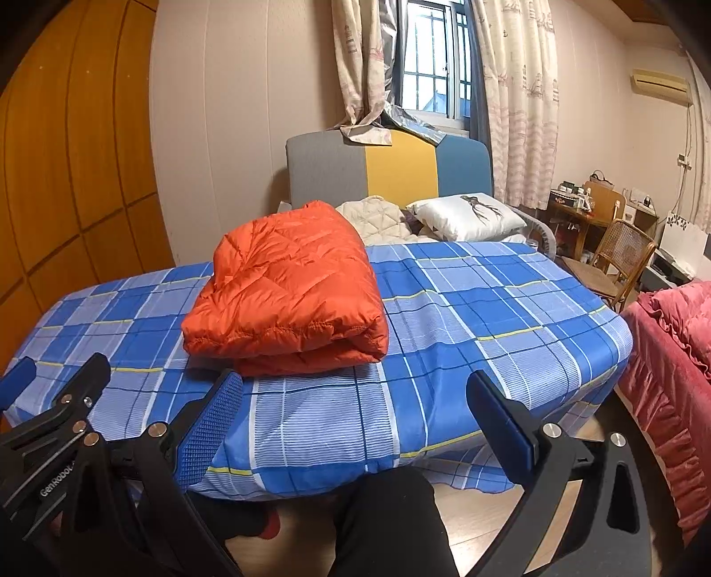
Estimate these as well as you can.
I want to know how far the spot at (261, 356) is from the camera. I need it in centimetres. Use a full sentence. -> From the lens, the spot at (261, 356) is about 34.1 cm away.
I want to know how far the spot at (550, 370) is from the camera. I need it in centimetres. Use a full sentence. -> From the lens, the spot at (550, 370) is about 35.8 cm away.
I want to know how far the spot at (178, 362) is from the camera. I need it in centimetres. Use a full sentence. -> From the lens, the spot at (178, 362) is about 38.4 cm away.
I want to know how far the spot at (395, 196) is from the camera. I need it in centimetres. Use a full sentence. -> From the lens, the spot at (395, 196) is about 132.1 cm away.
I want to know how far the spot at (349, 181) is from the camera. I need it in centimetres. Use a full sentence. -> From the lens, the spot at (349, 181) is about 126.4 cm away.
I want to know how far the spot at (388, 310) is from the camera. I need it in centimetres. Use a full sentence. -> From the lens, the spot at (388, 310) is about 51.5 cm away.
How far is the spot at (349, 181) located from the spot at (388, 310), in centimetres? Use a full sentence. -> In the real scene, the spot at (349, 181) and the spot at (388, 310) are separated by 96.1 cm, point to point.
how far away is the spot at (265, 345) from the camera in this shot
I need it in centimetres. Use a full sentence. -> Along the camera's viewing axis, the spot at (265, 345) is 30.4 cm out.
